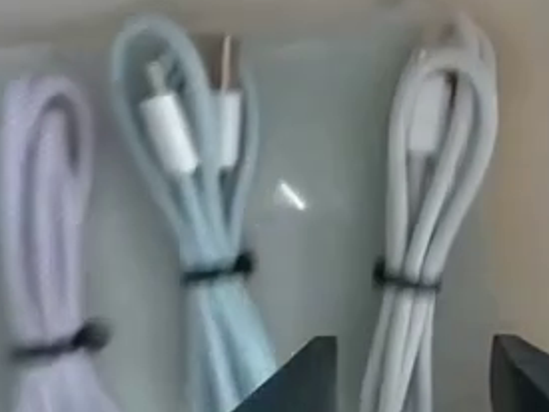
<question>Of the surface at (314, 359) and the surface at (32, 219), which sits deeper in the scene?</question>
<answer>surface at (32, 219)</answer>
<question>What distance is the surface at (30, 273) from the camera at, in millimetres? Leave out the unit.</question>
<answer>151</answer>
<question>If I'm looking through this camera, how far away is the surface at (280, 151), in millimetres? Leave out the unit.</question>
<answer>165</answer>
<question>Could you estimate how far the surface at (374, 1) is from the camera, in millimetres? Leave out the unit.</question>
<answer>166</answer>
